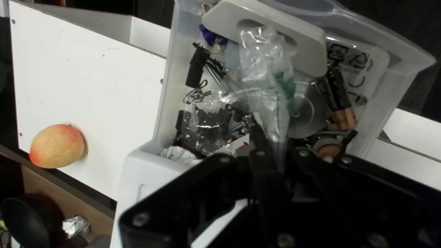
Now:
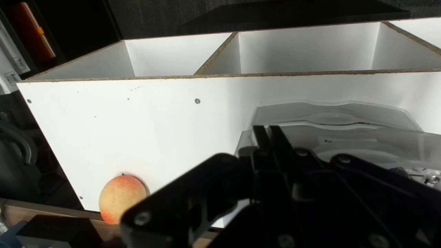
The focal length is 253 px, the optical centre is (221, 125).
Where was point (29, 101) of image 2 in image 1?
[13, 21]
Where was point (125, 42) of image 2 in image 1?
[132, 17]
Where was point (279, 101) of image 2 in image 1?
hidden
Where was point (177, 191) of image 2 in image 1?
on the gripper
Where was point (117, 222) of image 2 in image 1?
[41, 165]
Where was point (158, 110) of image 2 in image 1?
[125, 76]
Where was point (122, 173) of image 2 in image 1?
[70, 124]
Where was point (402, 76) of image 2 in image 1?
hidden
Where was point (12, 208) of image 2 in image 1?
out of view
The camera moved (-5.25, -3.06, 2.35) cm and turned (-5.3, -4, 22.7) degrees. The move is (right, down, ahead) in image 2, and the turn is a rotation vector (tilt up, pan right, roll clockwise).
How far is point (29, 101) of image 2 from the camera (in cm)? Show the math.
Match in image 1: (13, 21)
Lens distortion: small
Corrected for the turn = (13, 21) rotated by (5.3, 4, -22.7) degrees = (9, 84)
Parallax in x = 9 - 29 = -20 px
Pixels from centre = 9 - 221 = -212 px
Depth = (focal length * move right - pixels from centre * move ahead) / parallax = (253 * (-5.25) - (-212) * 2.35) / (-20) = (-1328.25 - (-498.2)) / (-20) = -830.05 / (-20) = 41.5 cm
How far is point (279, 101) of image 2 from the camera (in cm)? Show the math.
Match in image 1: hidden, so can't triangulate
Depth by eye: about 31.5 cm
